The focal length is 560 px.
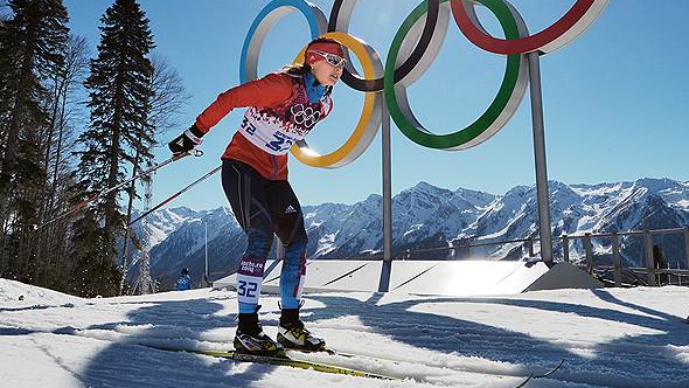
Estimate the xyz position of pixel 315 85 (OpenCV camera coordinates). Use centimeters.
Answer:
(-19, -74, 381)

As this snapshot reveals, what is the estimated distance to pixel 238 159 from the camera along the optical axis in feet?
12.0

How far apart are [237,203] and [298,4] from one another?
8807 mm

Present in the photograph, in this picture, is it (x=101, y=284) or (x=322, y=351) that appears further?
(x=101, y=284)

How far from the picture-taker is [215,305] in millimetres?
5897

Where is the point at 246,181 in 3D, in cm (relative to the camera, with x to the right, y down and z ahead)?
(-60, -8, 360)

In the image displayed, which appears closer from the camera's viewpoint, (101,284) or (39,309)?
(39,309)

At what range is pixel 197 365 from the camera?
2.81 metres

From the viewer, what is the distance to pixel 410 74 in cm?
922

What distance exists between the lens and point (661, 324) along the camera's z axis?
4012mm

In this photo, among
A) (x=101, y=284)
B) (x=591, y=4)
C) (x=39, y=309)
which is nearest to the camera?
(x=39, y=309)

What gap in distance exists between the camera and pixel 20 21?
2175cm

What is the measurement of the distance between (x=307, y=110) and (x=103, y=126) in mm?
20627

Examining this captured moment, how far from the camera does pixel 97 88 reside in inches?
907

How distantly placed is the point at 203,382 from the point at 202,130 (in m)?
1.79

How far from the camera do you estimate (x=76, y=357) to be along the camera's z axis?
2989mm

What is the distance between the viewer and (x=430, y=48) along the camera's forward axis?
9.01 meters

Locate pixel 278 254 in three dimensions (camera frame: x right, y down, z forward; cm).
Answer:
(-134, 123, 1196)

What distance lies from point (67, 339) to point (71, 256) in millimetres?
26651

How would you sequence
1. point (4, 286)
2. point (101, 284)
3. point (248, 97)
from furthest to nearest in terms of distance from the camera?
point (101, 284)
point (4, 286)
point (248, 97)

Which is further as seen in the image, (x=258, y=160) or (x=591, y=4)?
(x=591, y=4)

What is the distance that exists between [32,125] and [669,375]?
23.9 meters

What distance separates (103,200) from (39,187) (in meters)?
2.81
